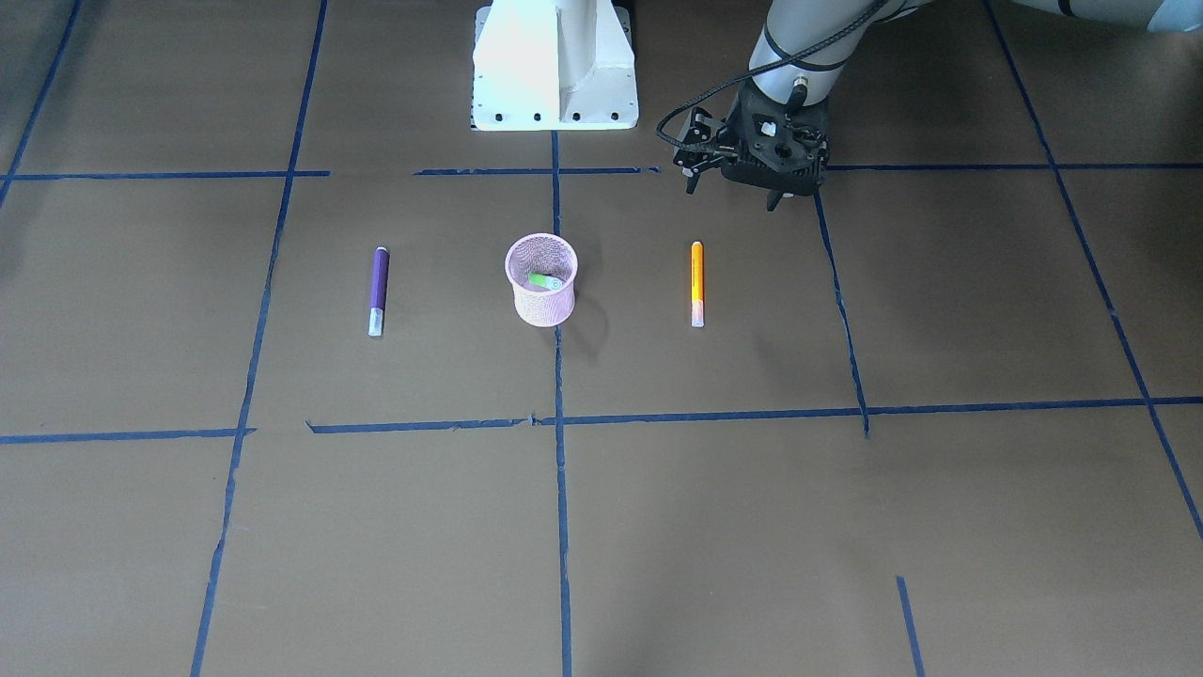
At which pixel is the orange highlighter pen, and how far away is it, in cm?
(696, 252), 93.6 cm
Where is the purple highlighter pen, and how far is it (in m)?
(380, 285), 0.892 m
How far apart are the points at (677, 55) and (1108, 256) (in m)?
0.740
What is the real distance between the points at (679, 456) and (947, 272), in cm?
50.1
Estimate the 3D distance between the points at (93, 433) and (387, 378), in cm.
35.8
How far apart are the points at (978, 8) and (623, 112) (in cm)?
71.5
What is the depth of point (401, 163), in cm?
99.2
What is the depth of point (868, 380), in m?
0.879
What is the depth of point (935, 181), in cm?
101.9
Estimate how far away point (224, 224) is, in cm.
92.9
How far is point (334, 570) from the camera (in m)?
0.749
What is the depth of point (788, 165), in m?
0.541
